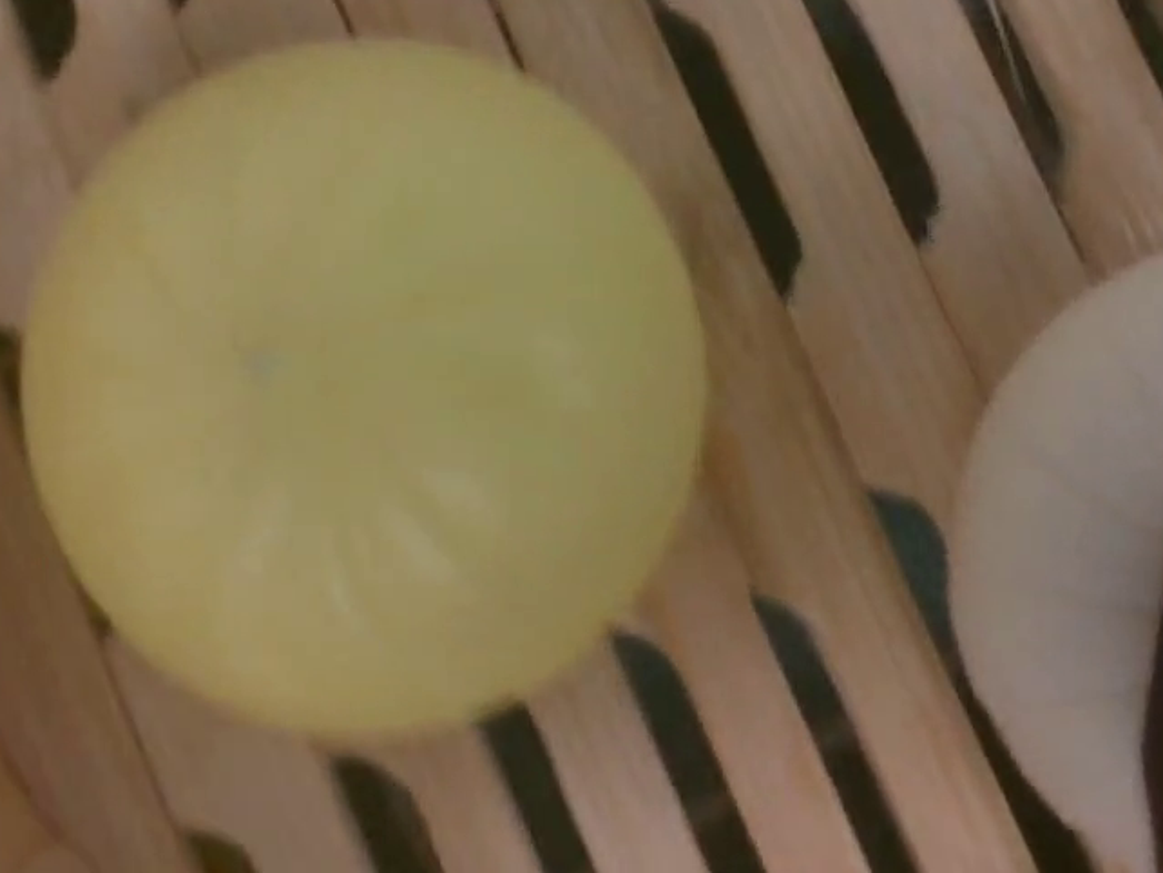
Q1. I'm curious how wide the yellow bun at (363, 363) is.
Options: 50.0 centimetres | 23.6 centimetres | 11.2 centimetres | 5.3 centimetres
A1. 5.3 centimetres

